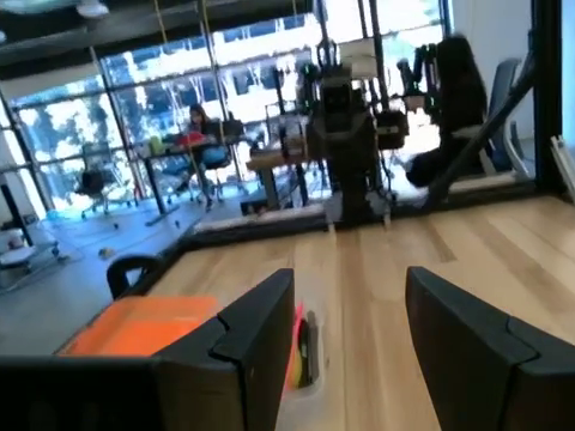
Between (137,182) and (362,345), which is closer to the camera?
(362,345)

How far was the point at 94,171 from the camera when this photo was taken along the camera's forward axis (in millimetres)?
4532

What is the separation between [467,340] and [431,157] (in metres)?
2.435

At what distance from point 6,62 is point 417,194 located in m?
5.231

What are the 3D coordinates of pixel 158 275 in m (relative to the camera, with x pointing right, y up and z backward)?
(-0.219, -0.104, -0.678)

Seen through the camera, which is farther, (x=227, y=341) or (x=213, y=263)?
(x=213, y=263)

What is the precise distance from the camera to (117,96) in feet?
14.485

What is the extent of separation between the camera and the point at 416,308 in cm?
9.3

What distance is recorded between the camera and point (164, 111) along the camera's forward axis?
4400 millimetres

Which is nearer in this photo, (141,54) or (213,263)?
(213,263)

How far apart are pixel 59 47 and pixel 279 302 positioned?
5318mm

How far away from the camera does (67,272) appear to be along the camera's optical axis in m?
3.399

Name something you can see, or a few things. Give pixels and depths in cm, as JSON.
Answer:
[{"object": "lid", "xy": [139, 326], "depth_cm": 48.5}]

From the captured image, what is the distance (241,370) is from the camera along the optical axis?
0.057 metres

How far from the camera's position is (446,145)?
2.249 meters

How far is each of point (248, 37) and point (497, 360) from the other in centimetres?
456.7

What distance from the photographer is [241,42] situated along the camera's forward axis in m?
4.198

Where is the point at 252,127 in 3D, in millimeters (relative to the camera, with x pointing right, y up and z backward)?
(-356, 903, -4025)
